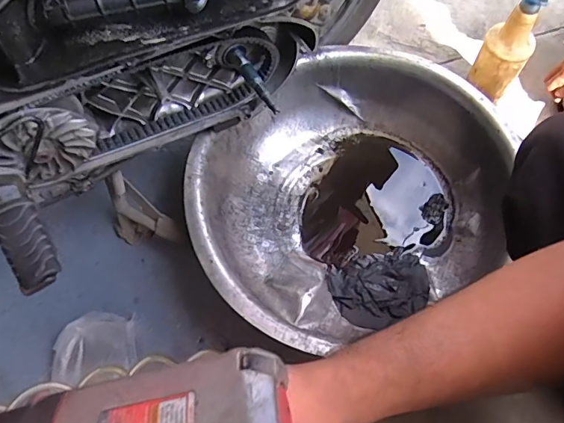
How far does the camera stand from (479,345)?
28.3cm

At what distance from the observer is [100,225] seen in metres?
0.81

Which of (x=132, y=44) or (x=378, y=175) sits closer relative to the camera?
(x=132, y=44)

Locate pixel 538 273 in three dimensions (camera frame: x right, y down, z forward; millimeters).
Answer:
(177, 42, 293)

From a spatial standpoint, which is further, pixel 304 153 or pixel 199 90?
pixel 304 153

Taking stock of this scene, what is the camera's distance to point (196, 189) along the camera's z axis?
646mm

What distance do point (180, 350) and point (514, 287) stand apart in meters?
0.55

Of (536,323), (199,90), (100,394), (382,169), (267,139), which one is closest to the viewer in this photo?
(100,394)

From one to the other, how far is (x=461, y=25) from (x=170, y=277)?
0.80 meters

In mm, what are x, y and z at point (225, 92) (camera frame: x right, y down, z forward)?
(-81, -177, 660)

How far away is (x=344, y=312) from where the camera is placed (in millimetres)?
698

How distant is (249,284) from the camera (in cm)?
68.5

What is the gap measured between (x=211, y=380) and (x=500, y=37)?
28.67 inches

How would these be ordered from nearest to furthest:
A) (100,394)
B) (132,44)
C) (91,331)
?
(100,394) < (132,44) < (91,331)

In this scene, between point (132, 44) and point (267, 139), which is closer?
point (132, 44)

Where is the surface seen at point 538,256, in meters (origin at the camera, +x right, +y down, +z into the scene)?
(0.189, 0.033, 0.312)

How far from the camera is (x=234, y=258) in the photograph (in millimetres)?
708

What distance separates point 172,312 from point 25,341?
229 mm

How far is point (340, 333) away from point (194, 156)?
335 mm

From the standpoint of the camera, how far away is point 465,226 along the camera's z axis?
0.73 meters

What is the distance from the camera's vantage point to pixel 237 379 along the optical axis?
0.20 meters

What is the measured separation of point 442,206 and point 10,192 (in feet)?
2.05

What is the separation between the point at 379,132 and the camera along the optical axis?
2.748 ft
